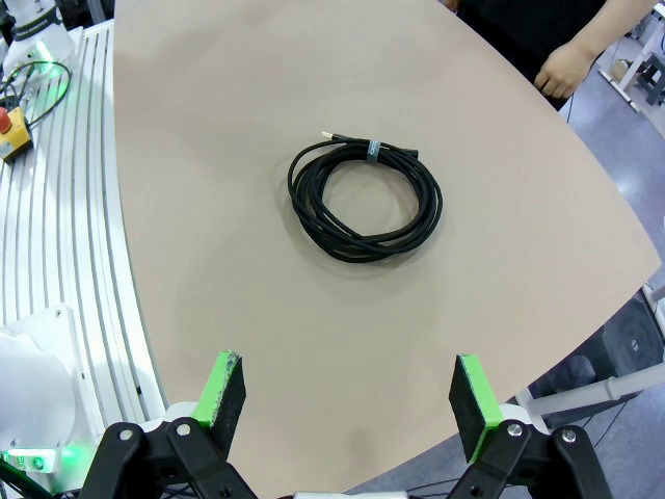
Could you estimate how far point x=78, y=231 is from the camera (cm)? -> It's roughly 47.3 cm from the lens.
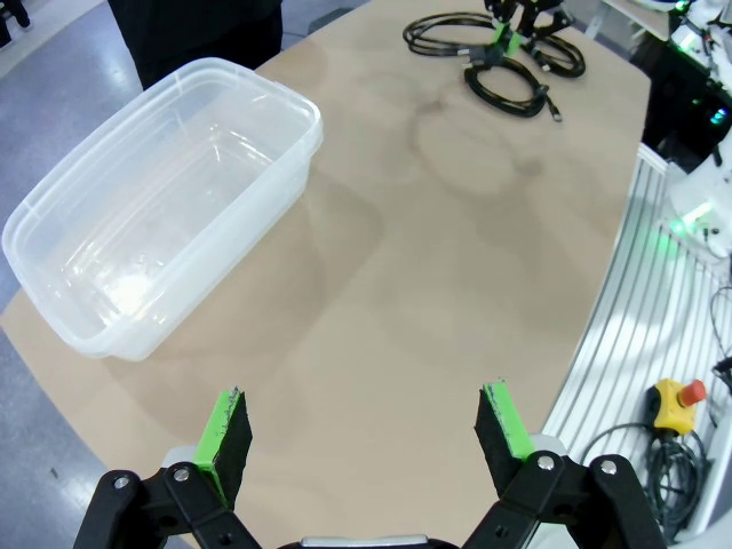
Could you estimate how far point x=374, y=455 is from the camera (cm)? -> It's roughly 37.5 cm from the lens.
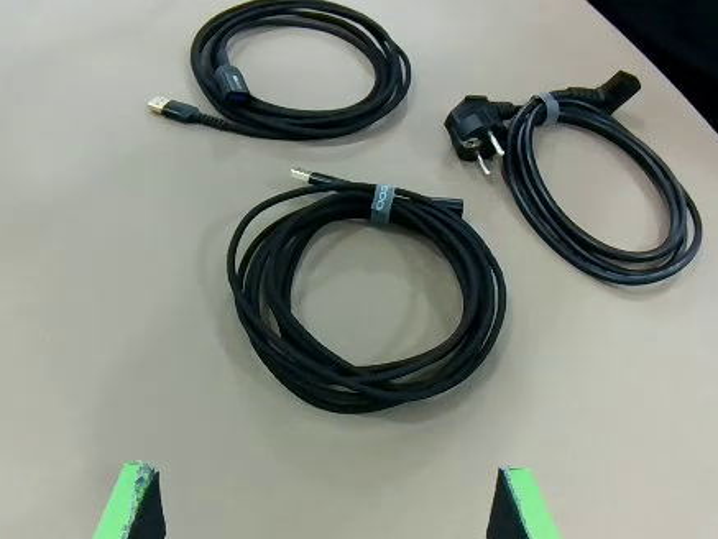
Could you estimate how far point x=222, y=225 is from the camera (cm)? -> It's roughly 33.6 cm from the lens.
